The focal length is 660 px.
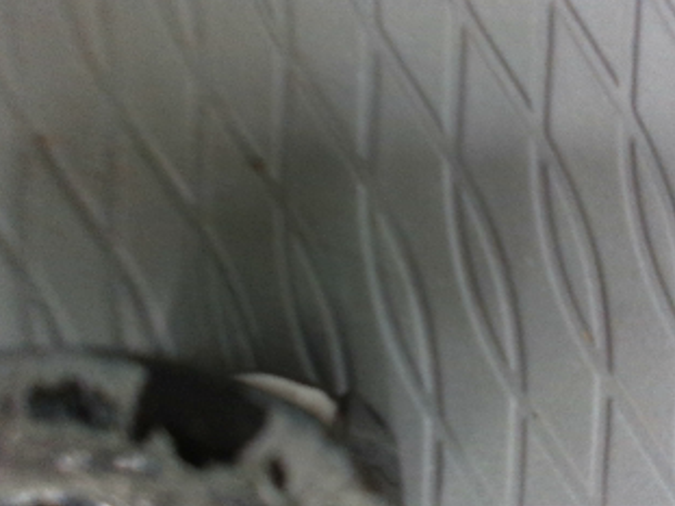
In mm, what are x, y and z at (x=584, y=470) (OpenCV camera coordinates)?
(28, 25, 76)

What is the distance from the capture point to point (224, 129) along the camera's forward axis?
7.4cm

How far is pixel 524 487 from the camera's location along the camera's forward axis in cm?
7.7

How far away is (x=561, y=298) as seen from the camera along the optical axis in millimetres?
75

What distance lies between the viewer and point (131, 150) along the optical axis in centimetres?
7.5

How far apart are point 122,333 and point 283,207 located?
23 mm

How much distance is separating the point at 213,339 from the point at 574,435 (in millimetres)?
43

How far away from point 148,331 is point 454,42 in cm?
4.7

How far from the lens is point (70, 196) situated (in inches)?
2.95

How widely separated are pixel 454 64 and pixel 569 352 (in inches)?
1.38

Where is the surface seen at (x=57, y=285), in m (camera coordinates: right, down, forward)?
(-0.031, 0.004, 0.076)

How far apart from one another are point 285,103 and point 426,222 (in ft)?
0.068

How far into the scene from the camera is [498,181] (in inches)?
2.95

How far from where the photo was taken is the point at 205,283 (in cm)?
7.6

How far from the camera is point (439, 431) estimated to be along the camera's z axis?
7.6cm

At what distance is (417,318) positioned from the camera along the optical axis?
0.248ft

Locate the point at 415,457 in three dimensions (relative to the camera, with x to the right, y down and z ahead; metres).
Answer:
(0.009, 0.023, 0.076)
